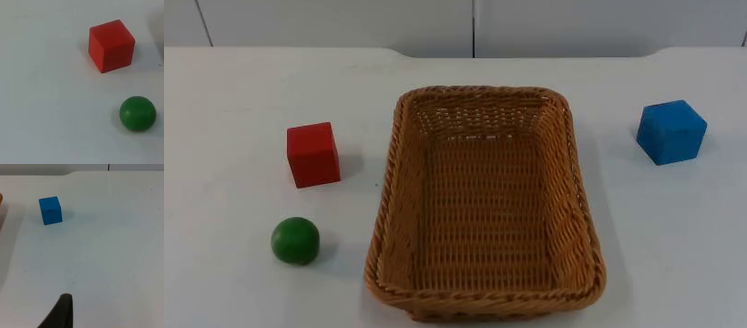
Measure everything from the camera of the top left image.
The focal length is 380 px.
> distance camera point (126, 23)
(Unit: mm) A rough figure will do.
630
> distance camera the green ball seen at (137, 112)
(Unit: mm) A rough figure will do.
462
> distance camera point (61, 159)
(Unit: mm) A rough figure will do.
452
